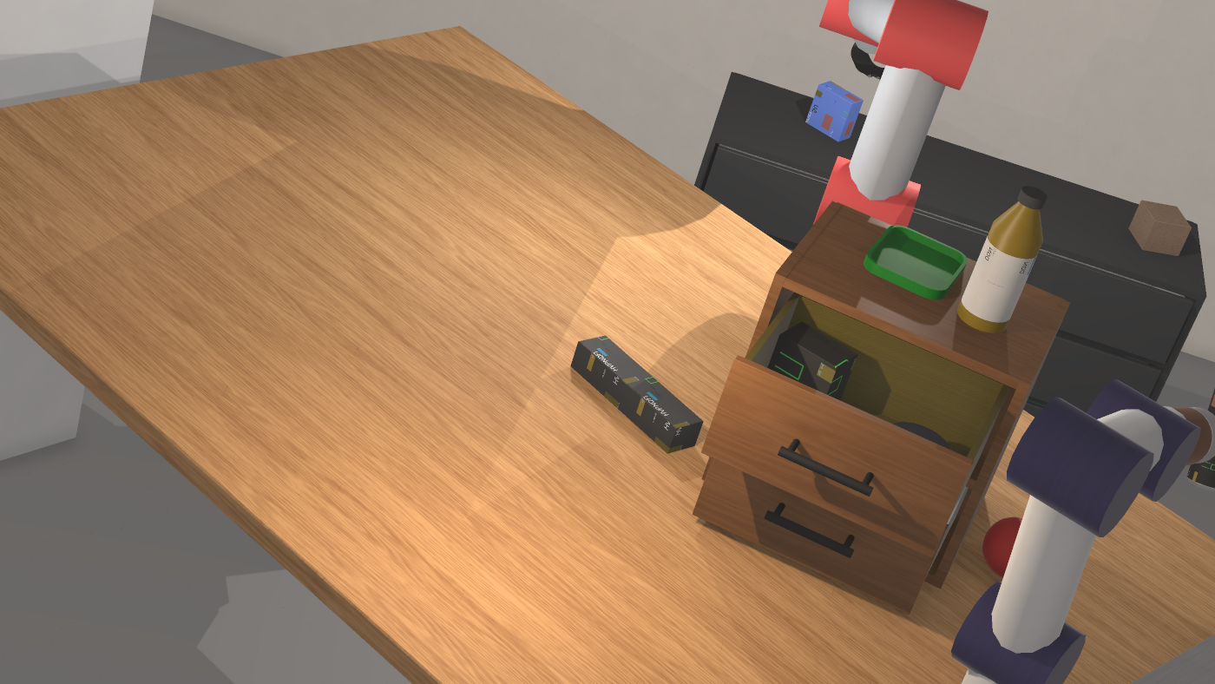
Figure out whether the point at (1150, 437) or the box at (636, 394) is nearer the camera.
point at (1150, 437)

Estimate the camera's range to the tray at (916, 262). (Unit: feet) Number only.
8.8

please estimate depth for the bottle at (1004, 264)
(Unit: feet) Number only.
8.3

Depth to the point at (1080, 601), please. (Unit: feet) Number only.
8.9

